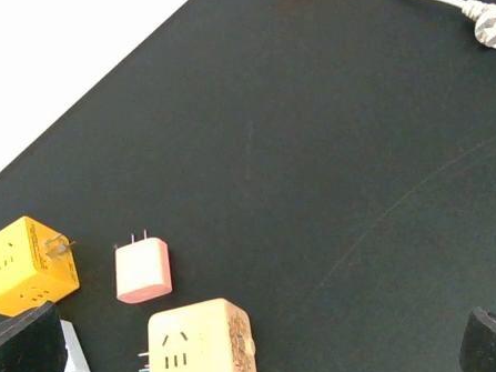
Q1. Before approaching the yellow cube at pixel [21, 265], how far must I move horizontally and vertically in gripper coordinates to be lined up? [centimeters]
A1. left by 19.8 cm, down by 13.9 cm

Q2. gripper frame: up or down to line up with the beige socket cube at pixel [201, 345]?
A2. down

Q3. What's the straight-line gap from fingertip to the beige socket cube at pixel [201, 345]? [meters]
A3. 0.200 m

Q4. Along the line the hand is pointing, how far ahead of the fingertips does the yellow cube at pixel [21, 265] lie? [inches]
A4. 8.4 in

